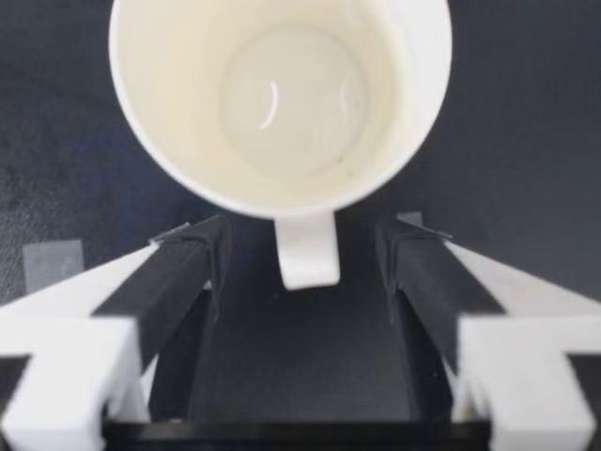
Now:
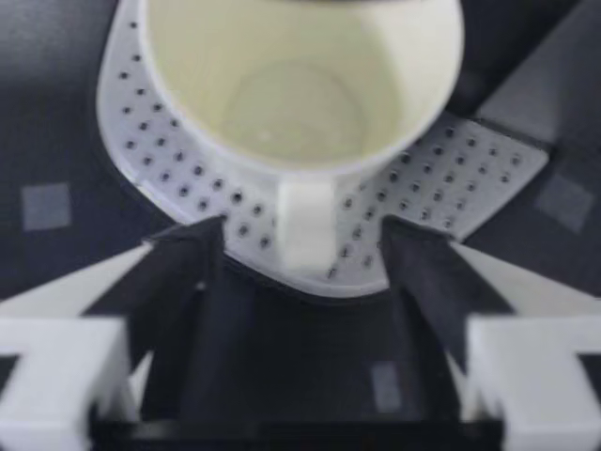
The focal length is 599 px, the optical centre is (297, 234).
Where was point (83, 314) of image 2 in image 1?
on the gripper
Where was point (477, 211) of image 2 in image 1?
out of view
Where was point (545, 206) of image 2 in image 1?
out of view
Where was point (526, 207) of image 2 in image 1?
out of view
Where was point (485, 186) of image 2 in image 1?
out of view
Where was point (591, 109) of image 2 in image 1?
out of view
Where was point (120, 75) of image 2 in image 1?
out of view
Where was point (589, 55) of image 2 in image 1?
out of view
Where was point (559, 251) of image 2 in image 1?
out of view
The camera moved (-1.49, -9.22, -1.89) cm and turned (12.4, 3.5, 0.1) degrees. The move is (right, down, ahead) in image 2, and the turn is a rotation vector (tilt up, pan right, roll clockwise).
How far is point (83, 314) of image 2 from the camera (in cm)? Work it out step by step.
Same point in image 1: it moves with the camera, so can't triangulate
Depth by eye ≈ 7.1 cm
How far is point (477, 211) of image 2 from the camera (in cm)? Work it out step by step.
Same point in image 1: out of view, so can't triangulate
Depth by eye ≈ 22.7 cm
